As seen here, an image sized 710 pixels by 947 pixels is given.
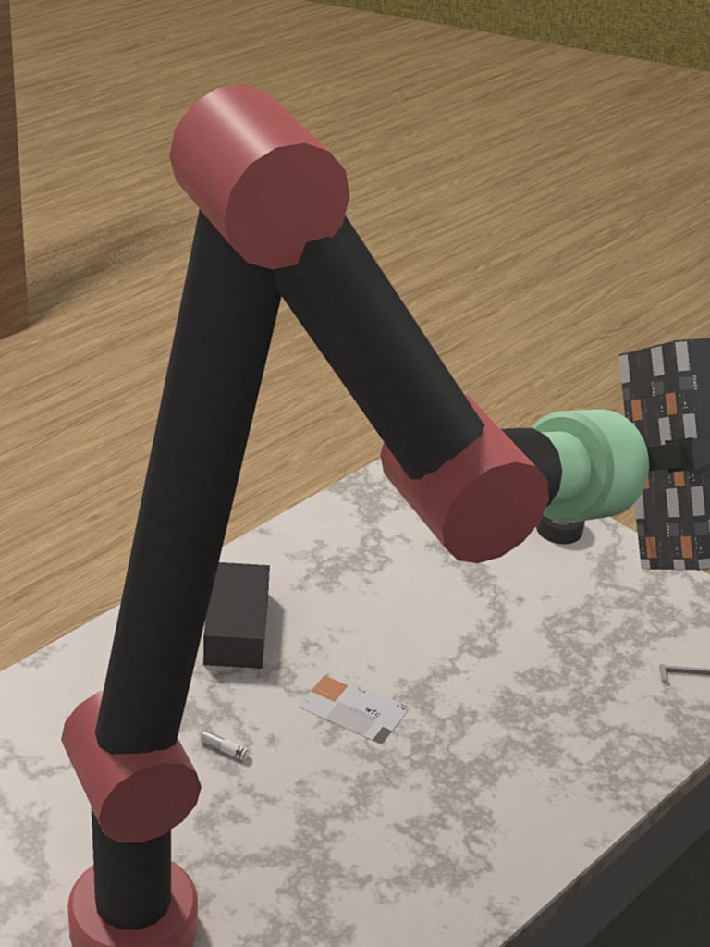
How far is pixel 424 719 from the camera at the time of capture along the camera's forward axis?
1.44 meters

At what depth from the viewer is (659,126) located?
170.32 inches

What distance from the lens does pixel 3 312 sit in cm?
320.0

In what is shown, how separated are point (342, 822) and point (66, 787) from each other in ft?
0.77

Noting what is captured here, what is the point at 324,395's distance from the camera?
3.15m

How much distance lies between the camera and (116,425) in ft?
9.90

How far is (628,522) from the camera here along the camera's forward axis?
2886mm

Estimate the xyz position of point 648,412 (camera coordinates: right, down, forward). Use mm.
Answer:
(223, -46, 1210)

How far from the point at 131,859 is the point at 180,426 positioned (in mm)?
363

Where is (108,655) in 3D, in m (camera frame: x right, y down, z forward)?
(-0.228, 0.168, 1.473)

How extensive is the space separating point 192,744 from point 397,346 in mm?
586

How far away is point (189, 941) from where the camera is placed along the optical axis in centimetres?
120.9

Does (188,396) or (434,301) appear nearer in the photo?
(188,396)

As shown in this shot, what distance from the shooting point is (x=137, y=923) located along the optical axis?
1.18 metres

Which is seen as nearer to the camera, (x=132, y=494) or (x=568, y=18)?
(x=132, y=494)

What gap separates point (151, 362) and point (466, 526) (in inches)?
90.86

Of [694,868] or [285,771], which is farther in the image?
[285,771]
